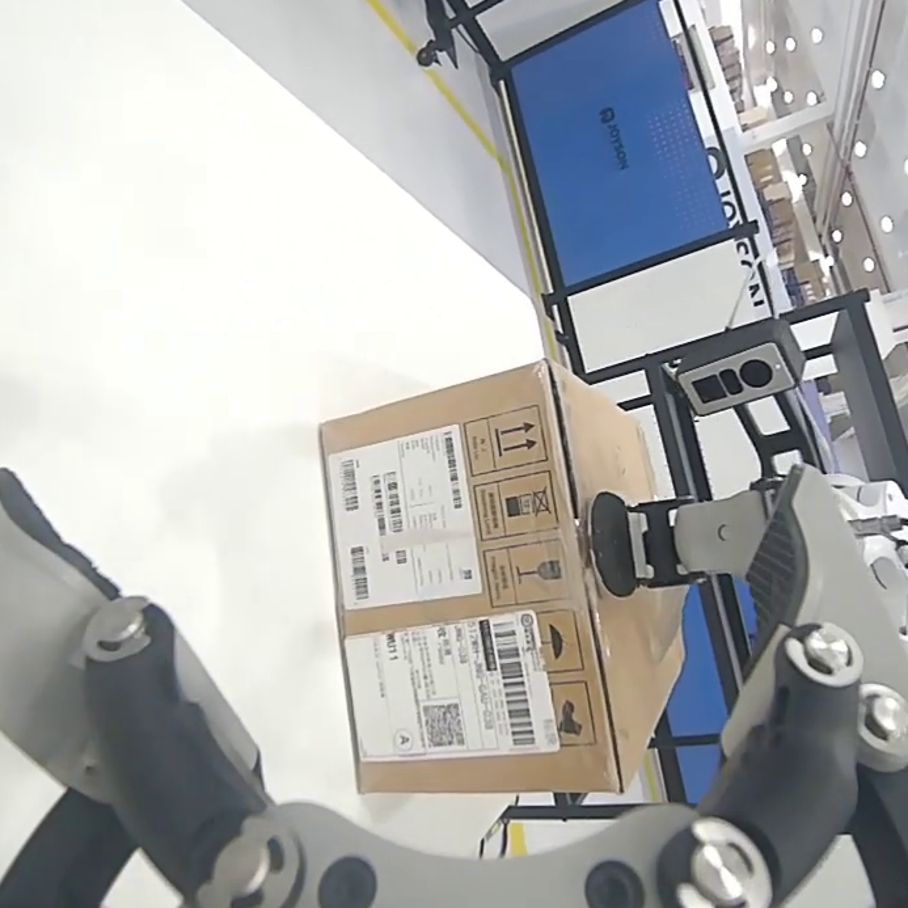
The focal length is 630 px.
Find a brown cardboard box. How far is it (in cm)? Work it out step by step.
Location: (495, 668)
Edges: (487, 377), (527, 790)
Span in pixels = √((527 − 487)² + (790 − 377)²) = 415 px
Real span ≈ 23.0 cm
Depth = focal length × real span / span in pixels = 630 × 23.0 / 415 = 34.9 cm
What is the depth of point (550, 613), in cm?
34.3
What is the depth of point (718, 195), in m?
3.199
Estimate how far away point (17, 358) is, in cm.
24.5
